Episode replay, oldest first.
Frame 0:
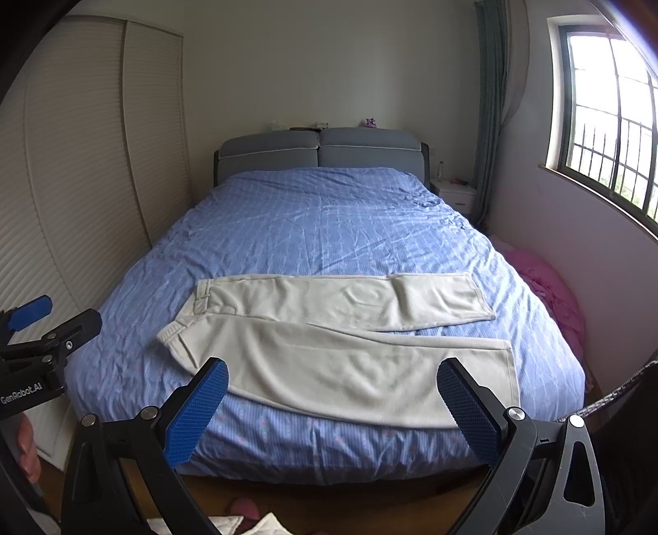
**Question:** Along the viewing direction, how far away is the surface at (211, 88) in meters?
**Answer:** roughly 1.67 metres

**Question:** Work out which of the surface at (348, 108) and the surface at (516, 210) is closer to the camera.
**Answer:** the surface at (516, 210)

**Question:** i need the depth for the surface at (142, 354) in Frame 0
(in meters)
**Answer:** roughly 0.55 metres

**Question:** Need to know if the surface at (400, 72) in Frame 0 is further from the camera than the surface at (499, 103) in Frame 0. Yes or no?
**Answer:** yes

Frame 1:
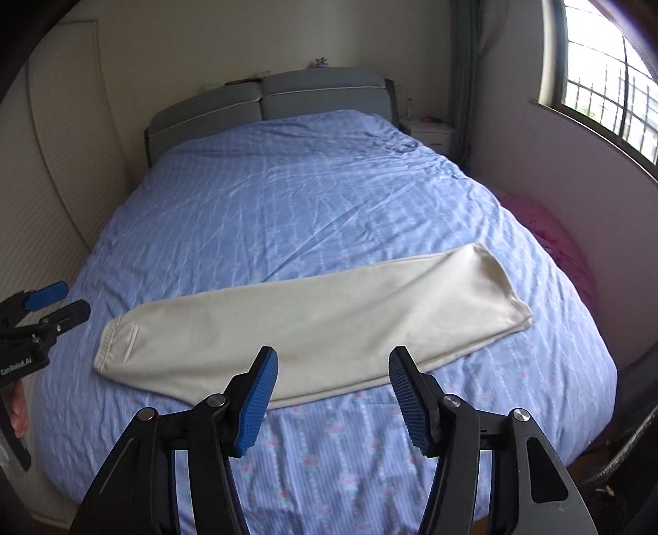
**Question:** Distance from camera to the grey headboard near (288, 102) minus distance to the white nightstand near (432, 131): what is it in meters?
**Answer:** roughly -0.28 metres

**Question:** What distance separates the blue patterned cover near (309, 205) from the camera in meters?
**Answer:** roughly 0.71 metres

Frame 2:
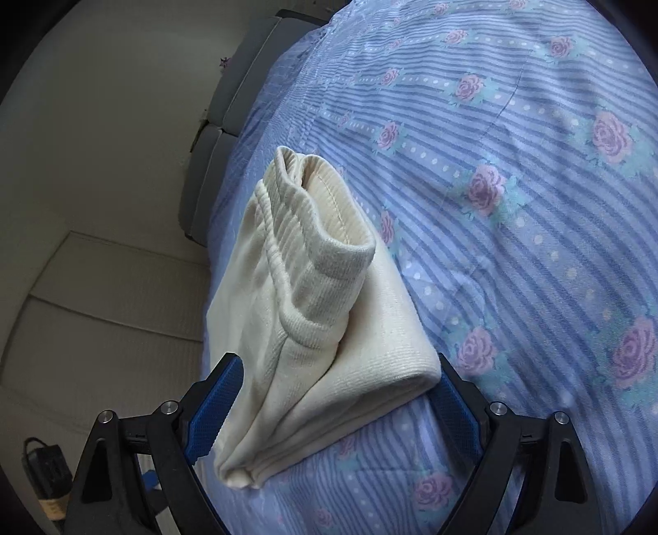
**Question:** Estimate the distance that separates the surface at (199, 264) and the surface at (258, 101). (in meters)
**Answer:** roughly 1.78 metres

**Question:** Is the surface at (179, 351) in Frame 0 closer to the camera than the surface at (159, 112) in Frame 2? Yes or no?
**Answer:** yes

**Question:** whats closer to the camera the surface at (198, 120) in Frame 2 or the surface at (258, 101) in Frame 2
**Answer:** the surface at (258, 101) in Frame 2

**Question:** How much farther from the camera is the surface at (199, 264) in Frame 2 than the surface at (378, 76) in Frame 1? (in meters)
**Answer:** 0.93 metres

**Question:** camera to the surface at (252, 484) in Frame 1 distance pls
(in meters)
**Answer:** roughly 0.28 metres

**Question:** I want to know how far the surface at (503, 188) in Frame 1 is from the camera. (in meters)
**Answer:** roughly 1.43 metres

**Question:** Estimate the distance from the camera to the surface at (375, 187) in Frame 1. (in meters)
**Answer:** roughly 0.78 metres

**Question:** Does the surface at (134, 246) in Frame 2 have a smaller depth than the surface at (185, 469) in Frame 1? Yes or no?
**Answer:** no

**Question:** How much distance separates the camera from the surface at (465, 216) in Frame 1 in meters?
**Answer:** roughly 0.66 metres

